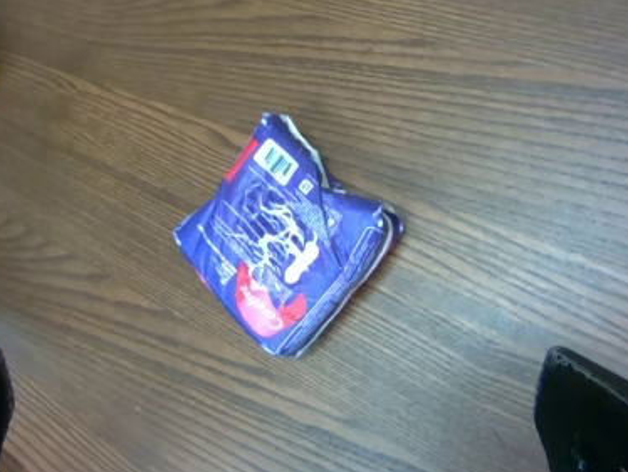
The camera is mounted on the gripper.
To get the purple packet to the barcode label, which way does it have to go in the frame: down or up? up
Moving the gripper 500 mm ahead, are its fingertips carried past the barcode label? Yes
